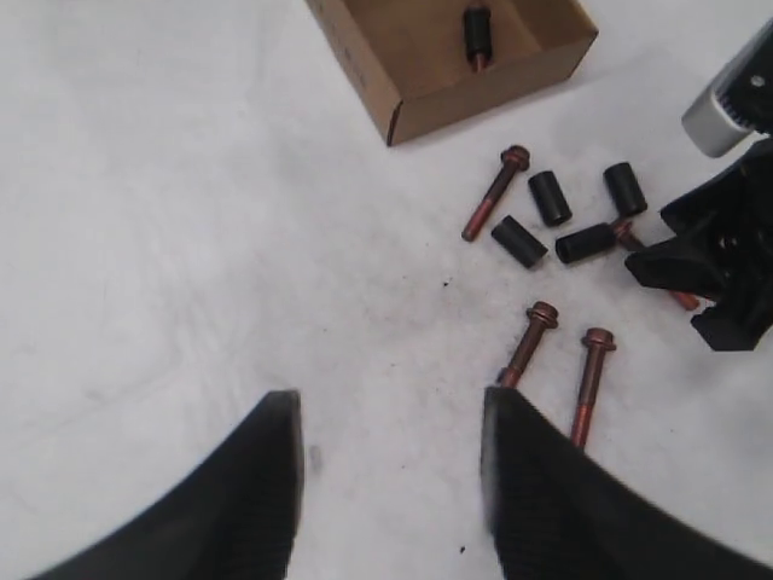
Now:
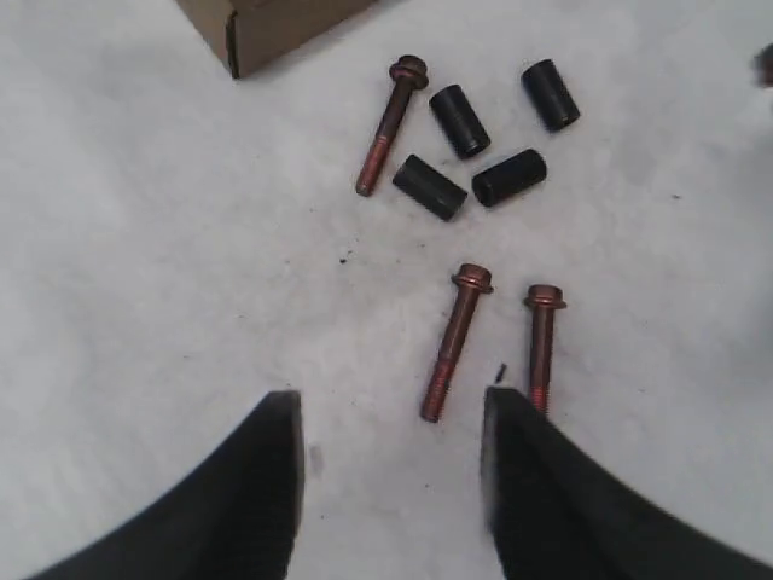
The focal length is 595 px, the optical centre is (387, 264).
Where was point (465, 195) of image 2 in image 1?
[546, 251]
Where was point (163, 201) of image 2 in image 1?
[327, 221]
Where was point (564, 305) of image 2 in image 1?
[614, 347]
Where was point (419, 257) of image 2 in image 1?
[503, 292]
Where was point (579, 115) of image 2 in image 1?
[646, 207]
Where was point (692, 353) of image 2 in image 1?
[722, 410]
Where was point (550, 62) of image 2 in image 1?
[627, 164]
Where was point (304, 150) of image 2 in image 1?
[430, 202]
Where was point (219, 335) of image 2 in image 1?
[348, 320]
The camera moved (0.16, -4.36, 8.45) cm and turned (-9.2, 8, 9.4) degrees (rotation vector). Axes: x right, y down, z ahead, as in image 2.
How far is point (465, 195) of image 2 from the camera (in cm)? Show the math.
Same point in image 1: (546, 251)
Lens distortion: small
Corrected for the turn = (546, 251) rotated by (9.2, -8, -9.4) degrees = (450, 137)
Parallax in y = 137 - 195 = -58 px
Pixels from centre = 137 - 264 = -127 px
Depth = (focal length · move down - pixels from centre · move ahead) / parallax = (595 · (-4.36) - (-127) · 8.45) / (-58) = (-2594.2 - (-1073.15)) / (-58) = -1521.05 / (-58) = 26.2 cm
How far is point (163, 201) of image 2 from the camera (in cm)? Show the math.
Same point in image 1: (327, 221)
Lens distortion: small
Corrected for the turn = (327, 221) rotated by (9.2, -8, -9.4) degrees = (224, 139)
Parallax in y = 139 - 201 = -62 px
Pixels from centre = 139 - 264 = -125 px
Depth = (focal length · move down - pixels from centre · move ahead) / parallax = (595 · (-4.36) - (-125) · 8.45) / (-62) = (-2594.2 - (-1056.25)) / (-62) = -1537.95 / (-62) = 24.8 cm
